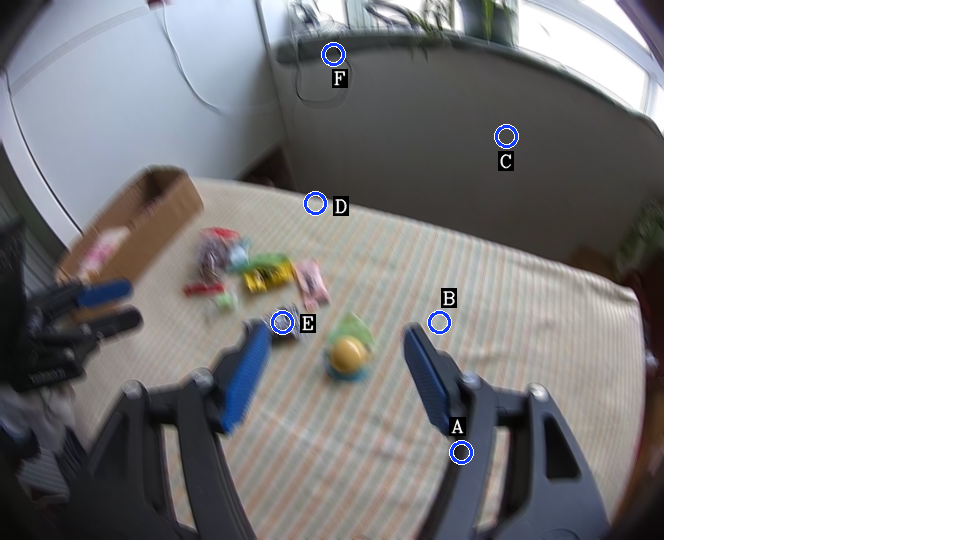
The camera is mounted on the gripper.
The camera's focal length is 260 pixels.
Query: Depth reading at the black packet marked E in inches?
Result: Approximately 8.0 in
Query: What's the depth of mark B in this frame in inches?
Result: Approximately 7.6 in
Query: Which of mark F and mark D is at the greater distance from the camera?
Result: Mark F
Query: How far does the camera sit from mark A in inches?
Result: Approximately 1.7 in
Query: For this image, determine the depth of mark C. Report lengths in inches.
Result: Approximately 16.5 in
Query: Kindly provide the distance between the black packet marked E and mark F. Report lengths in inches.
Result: Approximately 23.8 in
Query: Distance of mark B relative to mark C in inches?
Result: Approximately 19.4 in
